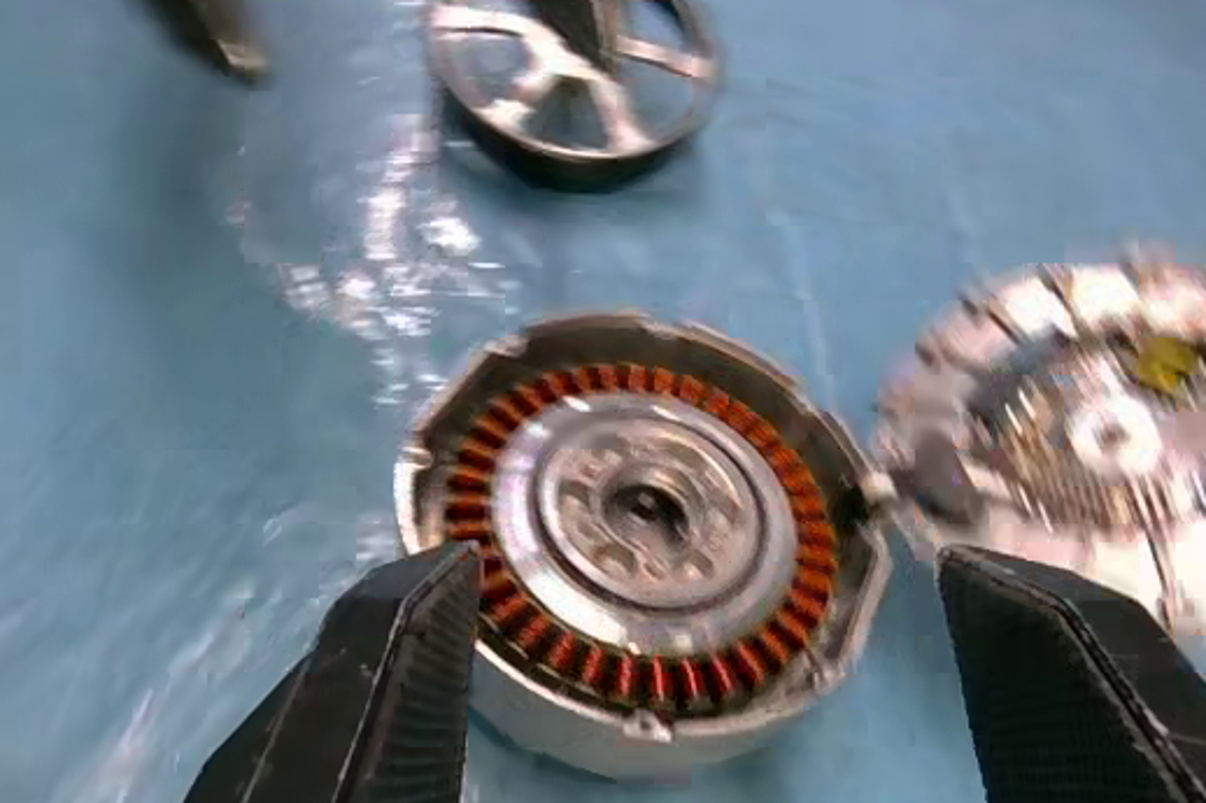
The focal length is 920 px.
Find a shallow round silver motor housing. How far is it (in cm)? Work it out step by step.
Pixel: (655, 496)
Edges: (555, 321), (741, 750)
Size in pixels = sqrt((741 - 555)**2 + (750 - 321)**2) = 468 px
Real size ~ 9.2 cm
Depth = focal length * real size / size in pixels = 920 * 9.2 / 468 = 18.1 cm
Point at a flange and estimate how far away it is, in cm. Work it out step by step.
Pixel: (527, 108)
Edges: (437, 74), (718, 61)
Size in pixels = sqrt((718 - 437)**2 + (74 - 61)**2) = 281 px
Real size ~ 8.6 cm
Depth = focal length * real size / size in pixels = 920 * 8.6 / 281 = 28.2 cm
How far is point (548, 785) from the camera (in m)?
0.170
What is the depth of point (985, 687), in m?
0.094
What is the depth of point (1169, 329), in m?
0.186
